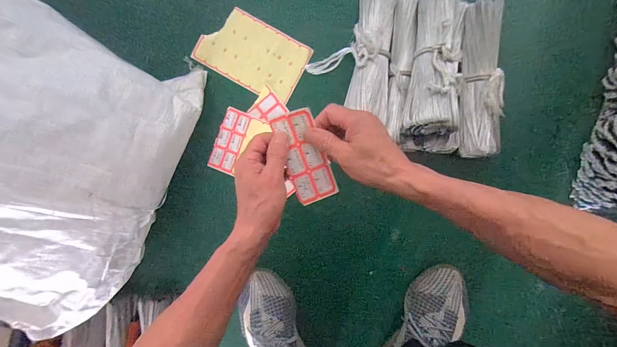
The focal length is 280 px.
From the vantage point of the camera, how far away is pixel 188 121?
45.1 centimetres

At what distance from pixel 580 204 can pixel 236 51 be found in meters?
0.667

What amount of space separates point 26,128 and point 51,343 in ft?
1.507

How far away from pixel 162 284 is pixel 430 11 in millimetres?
697

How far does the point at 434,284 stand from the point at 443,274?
0.025 m

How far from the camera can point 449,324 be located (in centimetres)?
49.0

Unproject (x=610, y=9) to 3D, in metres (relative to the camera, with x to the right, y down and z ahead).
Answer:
(0.525, -0.286, 0.488)

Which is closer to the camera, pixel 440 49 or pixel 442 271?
pixel 440 49

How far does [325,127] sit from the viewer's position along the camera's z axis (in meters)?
0.340

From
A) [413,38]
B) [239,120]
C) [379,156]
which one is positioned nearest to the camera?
[379,156]

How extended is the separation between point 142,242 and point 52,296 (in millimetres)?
147

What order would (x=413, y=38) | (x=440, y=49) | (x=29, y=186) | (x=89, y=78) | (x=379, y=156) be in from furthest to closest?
1. (x=413, y=38)
2. (x=440, y=49)
3. (x=89, y=78)
4. (x=29, y=186)
5. (x=379, y=156)

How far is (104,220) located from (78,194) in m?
0.049

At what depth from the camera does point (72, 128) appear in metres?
0.360

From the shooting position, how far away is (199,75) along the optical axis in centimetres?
51.2

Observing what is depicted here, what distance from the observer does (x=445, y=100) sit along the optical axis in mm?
414

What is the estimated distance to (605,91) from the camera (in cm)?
47.4

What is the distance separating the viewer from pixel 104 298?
0.450 metres

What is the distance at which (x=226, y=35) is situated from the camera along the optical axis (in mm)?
514

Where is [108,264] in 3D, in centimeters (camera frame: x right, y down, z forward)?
(-29.7, 13.6, 41.5)

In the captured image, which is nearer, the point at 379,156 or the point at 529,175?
the point at 379,156

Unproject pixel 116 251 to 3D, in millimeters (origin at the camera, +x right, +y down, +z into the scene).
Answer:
(-286, 116, 419)

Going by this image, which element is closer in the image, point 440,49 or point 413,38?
point 440,49
